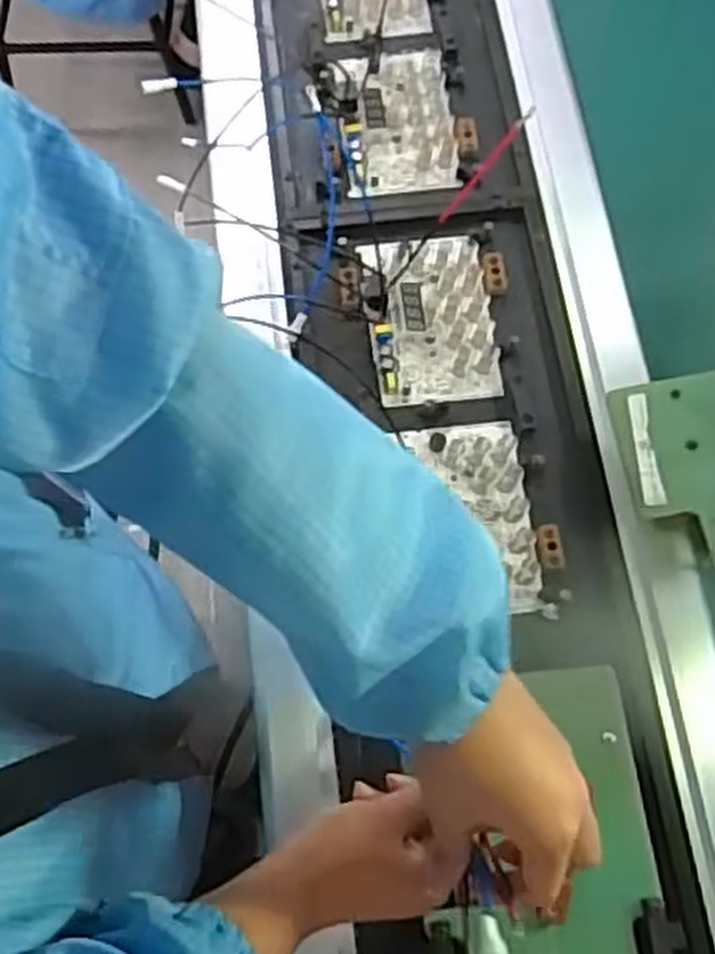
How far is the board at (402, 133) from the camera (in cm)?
72.8
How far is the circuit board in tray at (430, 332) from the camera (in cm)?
67.0
